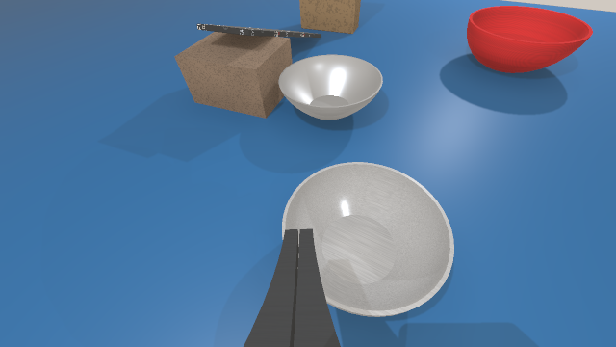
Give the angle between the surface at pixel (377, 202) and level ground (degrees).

45

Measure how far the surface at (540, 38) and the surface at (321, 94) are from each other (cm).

29.4

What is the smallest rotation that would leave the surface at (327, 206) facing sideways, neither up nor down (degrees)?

45

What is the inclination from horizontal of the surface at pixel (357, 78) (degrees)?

50

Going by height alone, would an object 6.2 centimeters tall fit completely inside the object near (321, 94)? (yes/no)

no

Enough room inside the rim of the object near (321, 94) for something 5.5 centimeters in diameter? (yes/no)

yes

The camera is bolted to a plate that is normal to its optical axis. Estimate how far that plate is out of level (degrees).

41

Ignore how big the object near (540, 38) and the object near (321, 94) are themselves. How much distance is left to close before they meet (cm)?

13.5

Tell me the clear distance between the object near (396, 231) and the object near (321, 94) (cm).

6.4

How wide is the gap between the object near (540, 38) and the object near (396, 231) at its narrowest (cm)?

22.4

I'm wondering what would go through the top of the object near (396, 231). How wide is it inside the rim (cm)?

9.1

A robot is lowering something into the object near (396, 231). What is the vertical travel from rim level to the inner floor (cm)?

3.2

